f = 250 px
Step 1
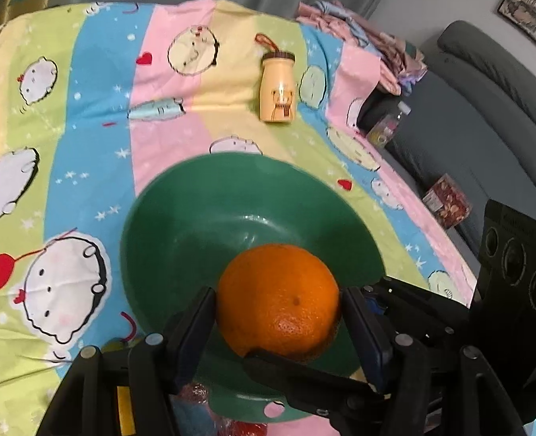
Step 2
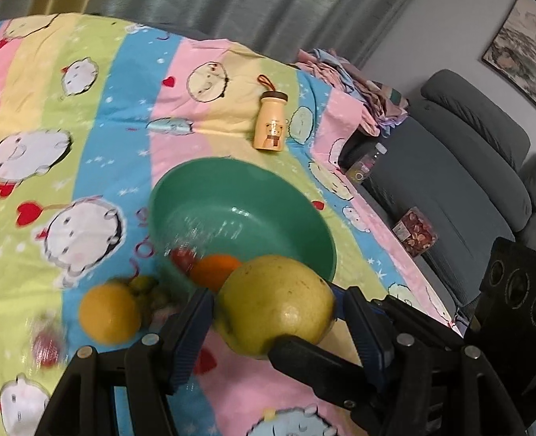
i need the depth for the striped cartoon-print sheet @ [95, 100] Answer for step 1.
293 millimetres
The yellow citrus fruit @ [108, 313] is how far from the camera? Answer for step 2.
147 millimetres
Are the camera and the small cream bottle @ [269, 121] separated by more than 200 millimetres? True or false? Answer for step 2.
true
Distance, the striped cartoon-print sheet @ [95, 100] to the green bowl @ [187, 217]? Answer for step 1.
295 millimetres
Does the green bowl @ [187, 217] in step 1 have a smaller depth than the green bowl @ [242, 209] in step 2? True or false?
true
